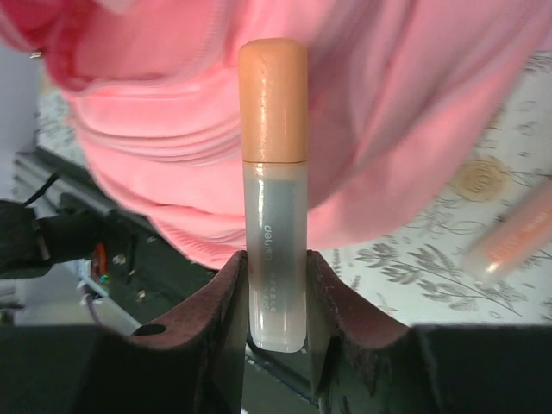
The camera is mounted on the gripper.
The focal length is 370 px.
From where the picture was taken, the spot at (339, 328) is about 7.3 cm away.
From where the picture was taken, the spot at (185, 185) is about 21.1 cm away.
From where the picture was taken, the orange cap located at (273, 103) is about 12.4 cm away.
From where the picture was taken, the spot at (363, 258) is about 28.2 cm away.
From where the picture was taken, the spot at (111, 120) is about 21.9 cm away.
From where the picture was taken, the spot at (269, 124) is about 12.6 cm away.
